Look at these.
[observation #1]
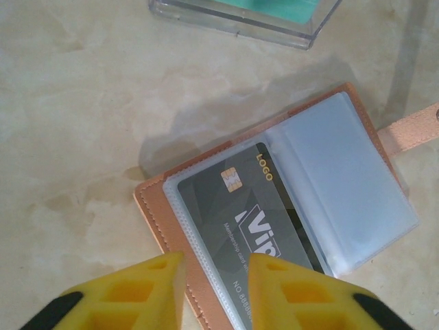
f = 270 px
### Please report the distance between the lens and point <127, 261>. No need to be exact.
5 inches.

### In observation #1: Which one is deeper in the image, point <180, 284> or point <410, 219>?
Point <410, 219>.

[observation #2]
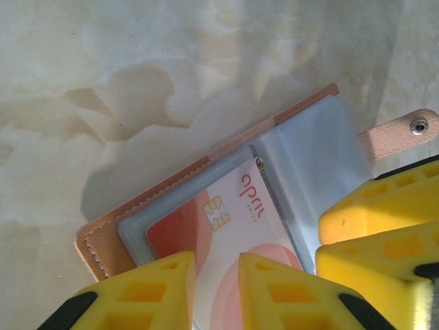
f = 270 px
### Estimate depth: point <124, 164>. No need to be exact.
4 inches.

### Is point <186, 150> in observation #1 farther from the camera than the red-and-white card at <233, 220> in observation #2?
Yes.

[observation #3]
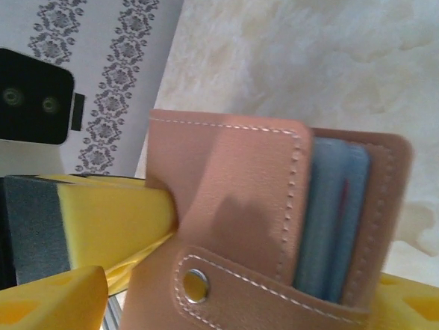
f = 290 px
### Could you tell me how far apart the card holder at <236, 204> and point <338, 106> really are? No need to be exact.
7 inches.

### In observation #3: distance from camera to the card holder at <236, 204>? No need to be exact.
3 inches.

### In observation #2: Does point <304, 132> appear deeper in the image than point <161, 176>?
Yes.

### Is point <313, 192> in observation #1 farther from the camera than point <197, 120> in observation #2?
Yes.

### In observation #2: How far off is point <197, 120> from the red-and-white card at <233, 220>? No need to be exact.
2 inches.

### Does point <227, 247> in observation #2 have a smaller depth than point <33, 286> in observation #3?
No.

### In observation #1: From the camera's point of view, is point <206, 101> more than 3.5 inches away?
Yes.

